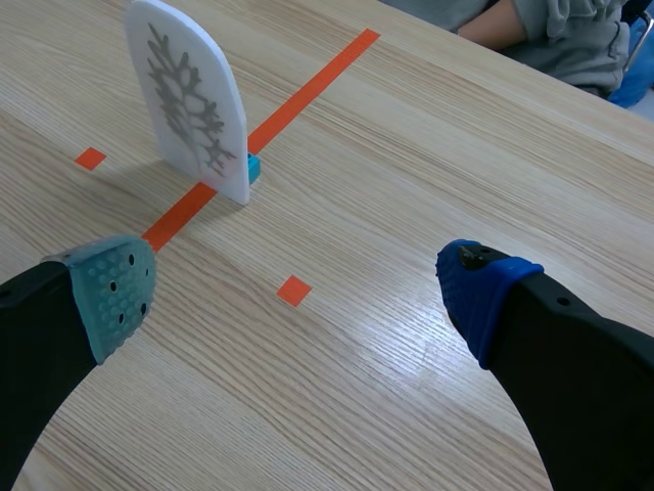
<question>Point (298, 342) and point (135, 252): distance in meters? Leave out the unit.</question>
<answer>0.197</answer>
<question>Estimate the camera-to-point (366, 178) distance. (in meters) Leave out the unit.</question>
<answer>0.372</answer>
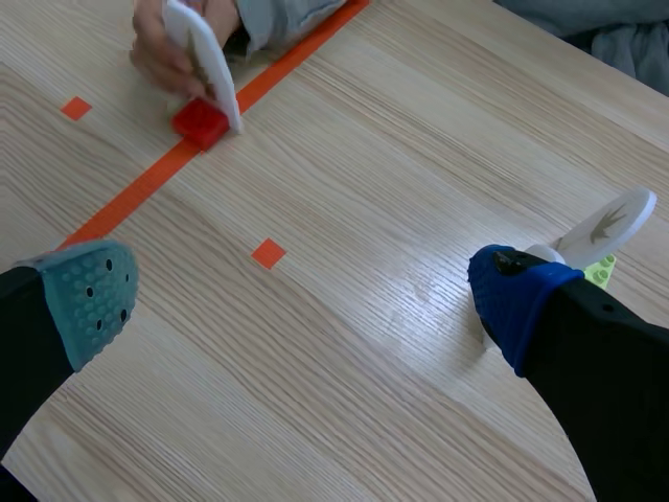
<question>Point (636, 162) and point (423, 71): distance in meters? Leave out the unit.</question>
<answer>0.227</answer>
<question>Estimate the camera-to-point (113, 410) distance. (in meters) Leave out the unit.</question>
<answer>0.268</answer>
